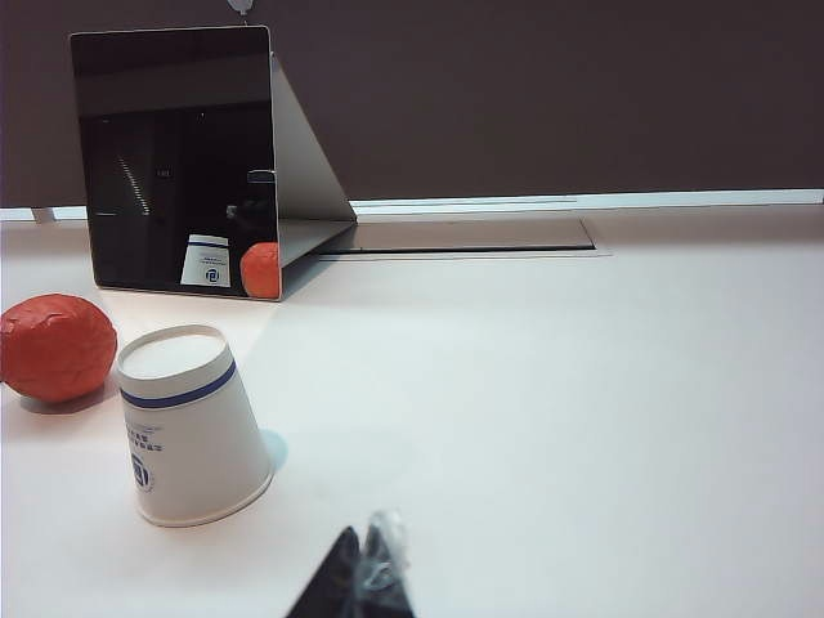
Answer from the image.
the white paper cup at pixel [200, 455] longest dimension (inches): 4
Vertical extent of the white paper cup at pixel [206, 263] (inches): 2
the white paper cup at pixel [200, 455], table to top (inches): 3
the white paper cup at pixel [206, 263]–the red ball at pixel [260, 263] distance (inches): 2
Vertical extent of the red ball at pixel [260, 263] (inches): 2
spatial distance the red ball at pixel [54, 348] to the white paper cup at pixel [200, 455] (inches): 6
